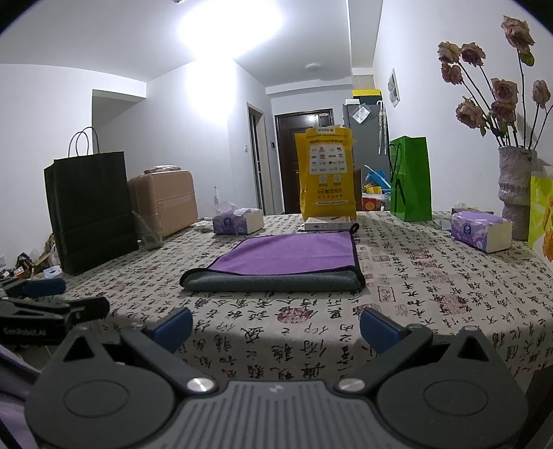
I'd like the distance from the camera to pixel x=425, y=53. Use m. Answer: 0.99
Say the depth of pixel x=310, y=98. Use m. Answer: 4.38
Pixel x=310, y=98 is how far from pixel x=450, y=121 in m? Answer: 4.09
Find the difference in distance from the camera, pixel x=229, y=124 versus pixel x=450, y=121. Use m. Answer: 2.00
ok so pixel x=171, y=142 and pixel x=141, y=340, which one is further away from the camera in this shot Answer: pixel x=171, y=142
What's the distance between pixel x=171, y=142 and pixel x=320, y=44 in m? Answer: 2.48
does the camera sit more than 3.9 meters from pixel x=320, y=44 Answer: No.
